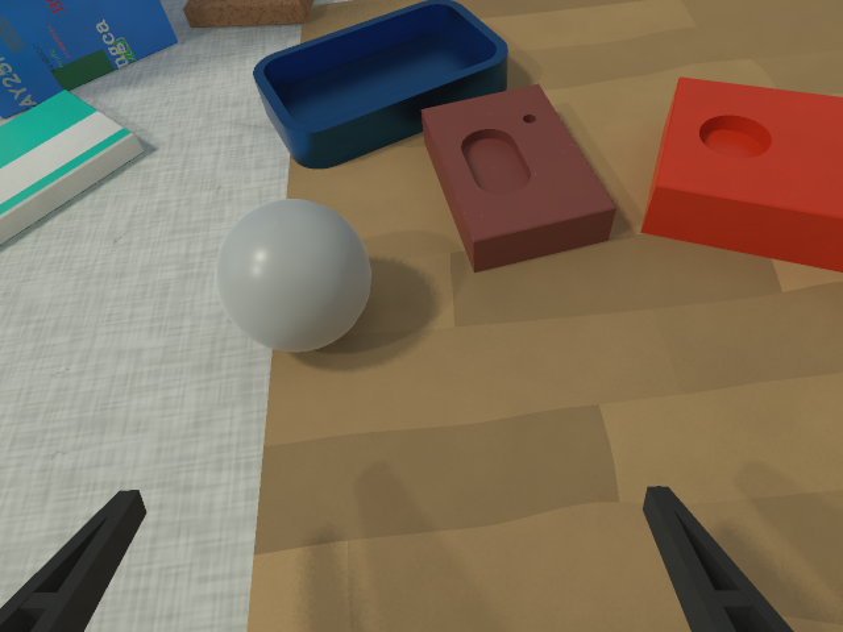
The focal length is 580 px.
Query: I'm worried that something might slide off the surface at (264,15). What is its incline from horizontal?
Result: 90 degrees
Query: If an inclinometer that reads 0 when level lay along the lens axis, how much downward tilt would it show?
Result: 55 degrees
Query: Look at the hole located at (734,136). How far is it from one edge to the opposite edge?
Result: 21 millimeters
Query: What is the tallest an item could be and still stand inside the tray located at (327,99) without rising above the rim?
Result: 13 millimeters
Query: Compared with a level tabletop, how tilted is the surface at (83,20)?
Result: 90 degrees
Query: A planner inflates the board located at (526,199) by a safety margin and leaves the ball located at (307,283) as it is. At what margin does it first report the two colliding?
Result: 32 millimeters
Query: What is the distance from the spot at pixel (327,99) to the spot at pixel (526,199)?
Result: 107 millimeters
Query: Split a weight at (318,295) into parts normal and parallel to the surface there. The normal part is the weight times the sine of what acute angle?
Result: 27 degrees
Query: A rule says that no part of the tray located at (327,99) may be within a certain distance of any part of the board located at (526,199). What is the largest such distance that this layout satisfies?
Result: 6 millimeters
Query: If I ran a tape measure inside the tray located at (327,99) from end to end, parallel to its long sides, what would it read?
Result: 87 millimeters
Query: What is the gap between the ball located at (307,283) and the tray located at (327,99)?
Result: 49 millimeters
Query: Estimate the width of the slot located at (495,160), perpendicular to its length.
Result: 19 millimeters
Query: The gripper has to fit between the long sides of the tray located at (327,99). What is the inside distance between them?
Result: 51 millimeters
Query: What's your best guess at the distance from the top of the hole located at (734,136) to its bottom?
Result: 6 millimeters
